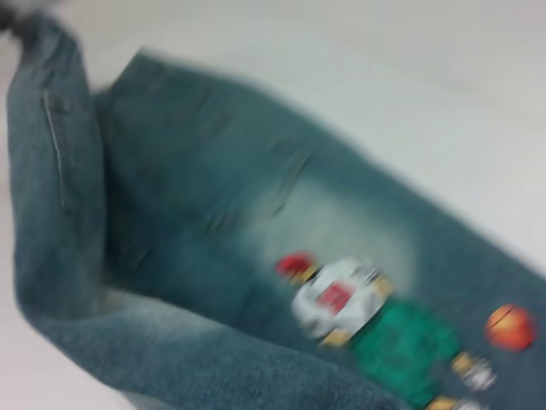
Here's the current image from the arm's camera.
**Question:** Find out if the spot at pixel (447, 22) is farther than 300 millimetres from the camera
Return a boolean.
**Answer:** True

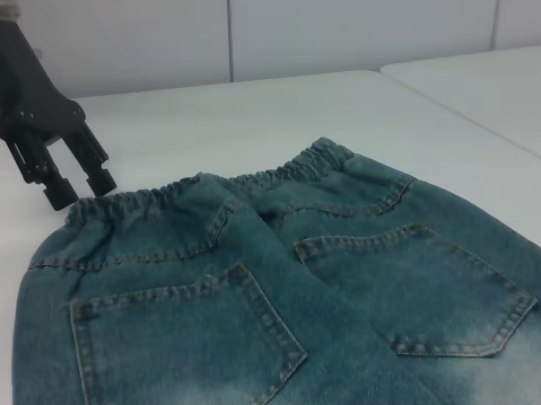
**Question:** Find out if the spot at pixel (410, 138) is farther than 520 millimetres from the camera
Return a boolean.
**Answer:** True

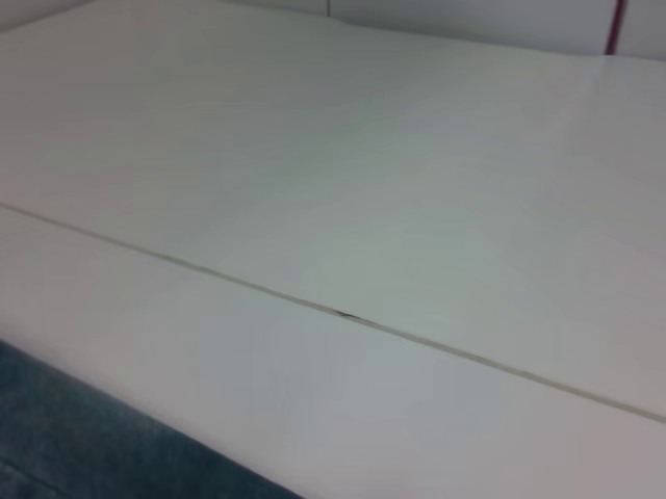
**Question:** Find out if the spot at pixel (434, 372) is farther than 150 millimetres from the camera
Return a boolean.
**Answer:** True

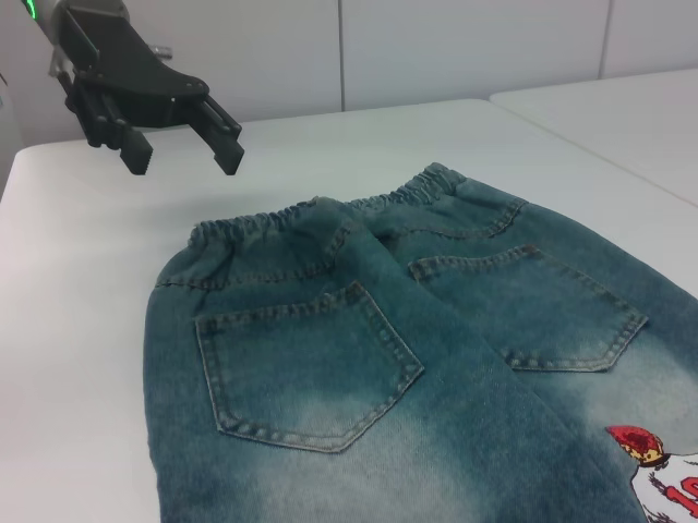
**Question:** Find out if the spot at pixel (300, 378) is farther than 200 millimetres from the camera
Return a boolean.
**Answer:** True

